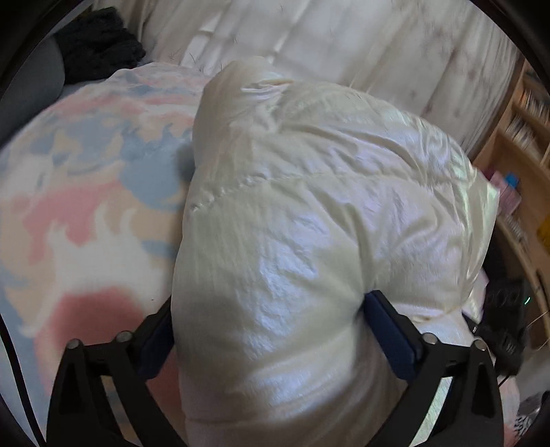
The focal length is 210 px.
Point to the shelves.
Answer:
[516, 144]

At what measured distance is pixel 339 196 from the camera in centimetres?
9.4

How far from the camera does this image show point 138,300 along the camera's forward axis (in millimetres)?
103

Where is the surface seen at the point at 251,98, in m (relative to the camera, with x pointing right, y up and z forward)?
(-0.015, 0.088, 0.118)

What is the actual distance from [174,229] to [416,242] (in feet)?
0.53

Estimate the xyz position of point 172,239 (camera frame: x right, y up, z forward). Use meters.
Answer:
(-0.073, -0.004, 0.140)

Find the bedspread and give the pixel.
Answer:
[86,206]

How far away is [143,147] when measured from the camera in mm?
178

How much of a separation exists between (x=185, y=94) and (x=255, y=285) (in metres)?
0.40

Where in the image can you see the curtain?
(344, 45)

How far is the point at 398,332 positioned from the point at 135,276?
0.475 feet

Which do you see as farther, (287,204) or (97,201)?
(97,201)

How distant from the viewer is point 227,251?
7.8 cm

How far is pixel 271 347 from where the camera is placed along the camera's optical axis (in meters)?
0.07

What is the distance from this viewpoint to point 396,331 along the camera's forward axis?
0.07 meters

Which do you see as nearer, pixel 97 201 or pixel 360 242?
pixel 360 242

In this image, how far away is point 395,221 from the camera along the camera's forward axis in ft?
0.34

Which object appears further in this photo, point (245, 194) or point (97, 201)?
point (97, 201)

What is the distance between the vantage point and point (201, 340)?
0.233ft

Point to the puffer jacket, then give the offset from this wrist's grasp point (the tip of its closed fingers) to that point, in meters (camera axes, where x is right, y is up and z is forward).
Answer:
[309, 241], offset (0.014, 0.032, -0.048)

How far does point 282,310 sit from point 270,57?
1003 millimetres
